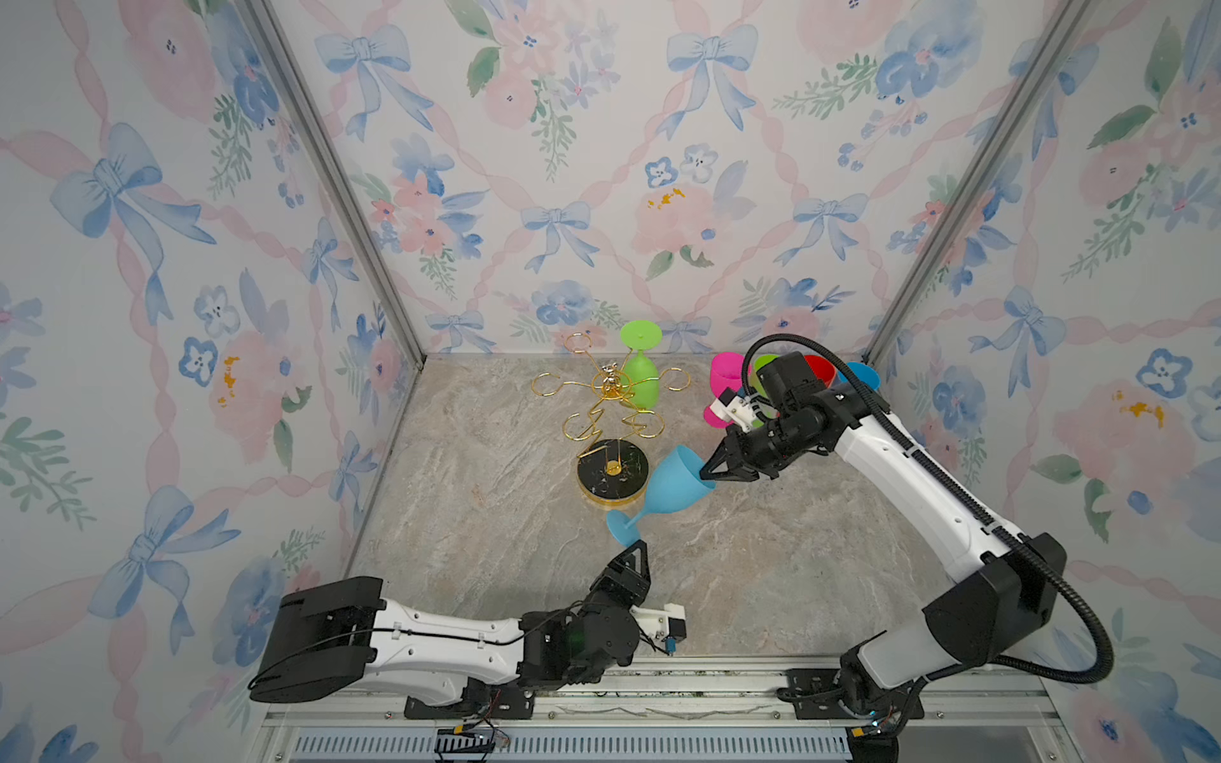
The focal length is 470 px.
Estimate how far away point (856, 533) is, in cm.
93.7
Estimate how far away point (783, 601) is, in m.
0.853
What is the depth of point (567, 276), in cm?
108.7
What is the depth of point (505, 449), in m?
1.057
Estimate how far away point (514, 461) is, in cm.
103.9
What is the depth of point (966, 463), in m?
0.940
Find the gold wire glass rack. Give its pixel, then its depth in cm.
(612, 467), 99.9 cm
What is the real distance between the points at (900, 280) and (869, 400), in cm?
70.5
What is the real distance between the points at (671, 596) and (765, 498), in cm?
28.9
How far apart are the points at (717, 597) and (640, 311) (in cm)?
66.7
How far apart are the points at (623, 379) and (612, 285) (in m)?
0.397
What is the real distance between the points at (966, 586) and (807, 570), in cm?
48.2
